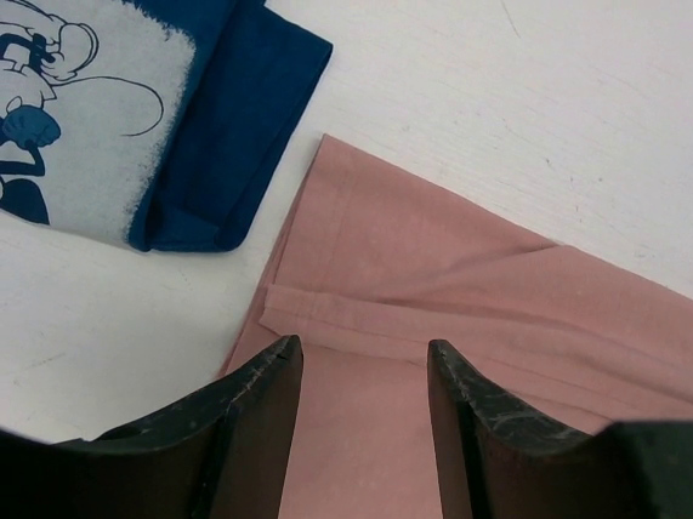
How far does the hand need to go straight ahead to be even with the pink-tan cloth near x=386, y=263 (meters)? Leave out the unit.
0.106
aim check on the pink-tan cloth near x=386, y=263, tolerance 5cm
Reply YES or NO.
NO
